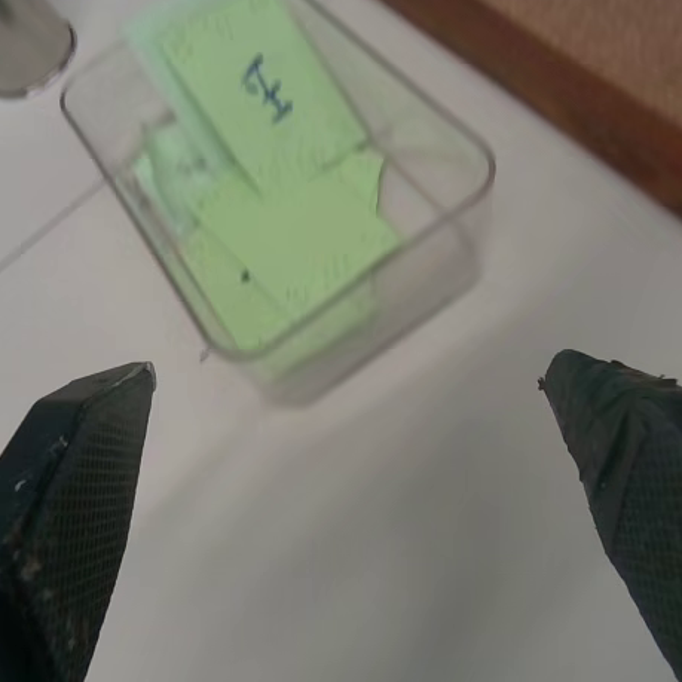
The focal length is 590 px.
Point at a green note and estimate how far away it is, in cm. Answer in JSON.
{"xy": [241, 57], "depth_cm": 24.3}
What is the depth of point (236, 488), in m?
0.210
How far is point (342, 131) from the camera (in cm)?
24.8
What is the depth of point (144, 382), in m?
0.096
